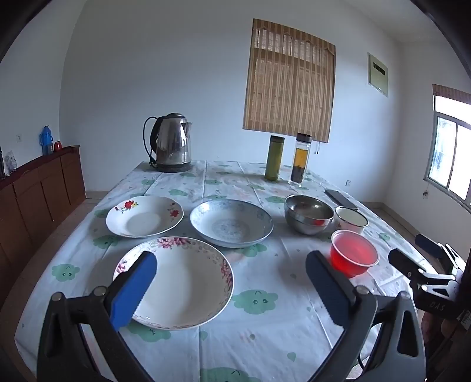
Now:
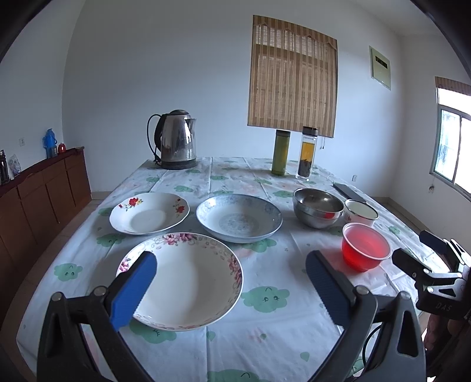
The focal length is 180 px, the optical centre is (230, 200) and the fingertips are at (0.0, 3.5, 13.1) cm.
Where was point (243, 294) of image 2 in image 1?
[234, 296]
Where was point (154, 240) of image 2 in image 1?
[149, 243]
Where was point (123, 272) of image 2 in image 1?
[121, 273]
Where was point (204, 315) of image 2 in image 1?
[197, 316]
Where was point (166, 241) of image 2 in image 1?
[161, 245]
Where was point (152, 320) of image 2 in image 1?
[148, 320]
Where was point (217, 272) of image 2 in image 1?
[209, 276]
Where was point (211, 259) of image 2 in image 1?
[204, 263]
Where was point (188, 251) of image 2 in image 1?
[182, 255]
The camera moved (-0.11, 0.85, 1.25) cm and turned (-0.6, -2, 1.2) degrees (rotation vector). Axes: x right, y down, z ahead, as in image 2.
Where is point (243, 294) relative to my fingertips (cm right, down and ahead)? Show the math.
Match in image 1: (234, 296)
Lens distortion: too large to triangulate
Estimated depth ≈ 22.2 cm
Right of the camera ≈ 1.8 cm
Down from the camera ≈ 12.8 cm
Offset = (right, down, depth) - fingertips = (1.8, 12.8, 22.2) - (0.0, 3.5, 13.1) = (1.8, 9.3, 9.1) cm
Between the fingers? no
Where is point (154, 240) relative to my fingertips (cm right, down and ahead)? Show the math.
Match in image 1: (149, 243)
Lens distortion: small
Without the rotation = (149, 243) rotated by (0.6, 2, -1.2) degrees = (158, 242)
Shift in x = 158 - 154 = 4 px, too small to triangulate
Estimated depth ≈ 26.9 cm
Right of the camera ≈ -12.2 cm
Down from the camera ≈ 6.4 cm
Offset = (right, down, depth) - fingertips = (-12.2, 6.4, 26.9) - (0.0, 3.5, 13.1) = (-12.2, 2.9, 13.8) cm
Between the fingers? no
